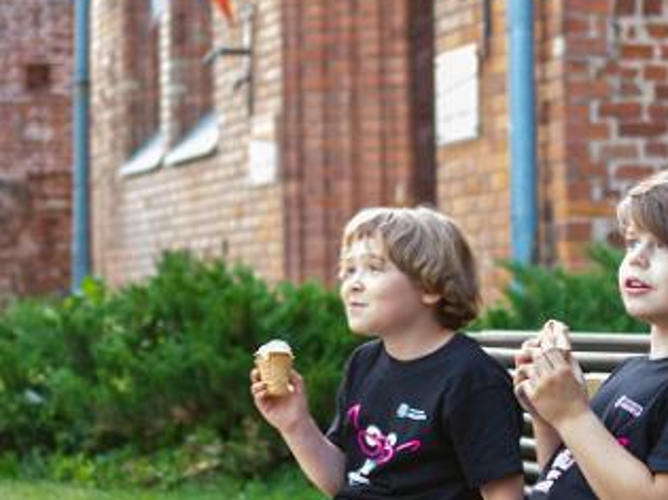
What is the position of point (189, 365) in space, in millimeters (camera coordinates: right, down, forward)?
(-670, 536, 10258)

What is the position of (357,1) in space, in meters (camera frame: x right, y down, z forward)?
(0.17, -1.77, 15.67)

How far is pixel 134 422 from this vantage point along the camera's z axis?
416 inches

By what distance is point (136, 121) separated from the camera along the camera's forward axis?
21062mm

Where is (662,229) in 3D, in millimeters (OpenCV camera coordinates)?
(553, -34, 3711)

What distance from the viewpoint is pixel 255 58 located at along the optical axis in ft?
54.0

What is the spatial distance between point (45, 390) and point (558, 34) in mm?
3147

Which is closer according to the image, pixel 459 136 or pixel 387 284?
pixel 387 284

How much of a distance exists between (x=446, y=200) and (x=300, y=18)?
3.75 metres

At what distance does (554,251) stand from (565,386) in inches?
289

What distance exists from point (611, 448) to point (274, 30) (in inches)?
491

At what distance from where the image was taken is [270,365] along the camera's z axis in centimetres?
457

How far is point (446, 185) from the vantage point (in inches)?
486

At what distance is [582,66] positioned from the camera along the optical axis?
10820 millimetres

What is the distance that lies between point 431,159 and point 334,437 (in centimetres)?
1071

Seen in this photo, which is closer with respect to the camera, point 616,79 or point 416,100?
point 616,79

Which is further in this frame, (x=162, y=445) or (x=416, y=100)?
(x=416, y=100)

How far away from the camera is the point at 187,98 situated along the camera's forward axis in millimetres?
19560

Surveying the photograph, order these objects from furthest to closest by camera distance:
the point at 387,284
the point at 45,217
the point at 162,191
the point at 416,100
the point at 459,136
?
the point at 45,217 > the point at 162,191 > the point at 416,100 > the point at 459,136 > the point at 387,284

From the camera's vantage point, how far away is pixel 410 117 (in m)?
15.6

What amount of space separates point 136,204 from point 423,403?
15.9m

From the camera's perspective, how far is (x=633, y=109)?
10.9 metres

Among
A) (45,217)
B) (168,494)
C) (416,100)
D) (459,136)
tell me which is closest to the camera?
(168,494)
